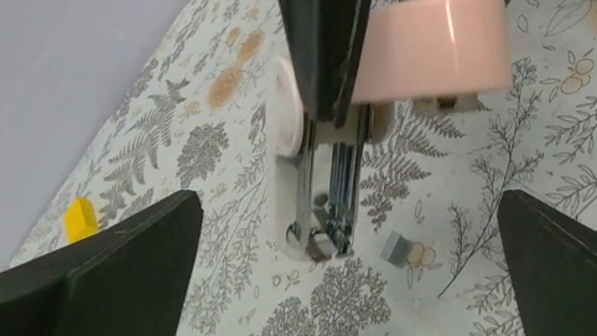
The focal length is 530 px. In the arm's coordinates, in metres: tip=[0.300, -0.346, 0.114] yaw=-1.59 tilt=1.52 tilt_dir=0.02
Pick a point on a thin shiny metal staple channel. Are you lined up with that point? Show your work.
Thin shiny metal staple channel: pixel (322, 184)
Where the gripper would land if it went straight down: (352, 195)
Error right in the image ≈ -0.002 m
Error up in the image ≈ -0.001 m
Image right, in the arm's axes = (cos(yaw), sin(yaw)) = (cos(-1.59), sin(-1.59)) = (-0.019, -1.000)
Image up, in the arm's axes = (-sin(yaw), cos(yaw)) = (1.000, -0.019)
Move = error right × image right + error up × image up = -0.002 × (-0.019, -1.000) + (-0.001) × (1.000, -0.019) = (-0.001, 0.002) m
New position = tip + move = (0.300, -0.346) + (-0.001, 0.002) = (0.299, -0.344) m
Distance to move = √((-0.001)² + 0.002²) = 0.002 m
Lined up (within 0.02 m)? 0.002 < 0.02, so yes
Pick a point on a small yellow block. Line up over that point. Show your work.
Small yellow block: pixel (81, 220)
Where the gripper would land if it went straight down: (352, 195)
Error right in the image ≈ -0.372 m
Error up in the image ≈ 0.138 m, ignoring height (the point only appears below the landing spot because of the viewpoint)
Image right, in the arm's axes = (cos(yaw), sin(yaw)) = (cos(-1.59), sin(-1.59)) = (-0.019, -1.000)
Image up, in the arm's axes = (-sin(yaw), cos(yaw)) = (1.000, -0.019)
Move = error right × image right + error up × image up = -0.372 × (-0.019, -1.000) + 0.138 × (1.000, -0.019) = (0.145, 0.369) m
New position = tip + move = (0.300, -0.346) + (0.145, 0.369) = (0.445, 0.023) m
Distance to move = √(0.145² + 0.369²) = 0.396 m
Already lined up (within 0.02 m)? 0.396 ≥ 0.02, so no
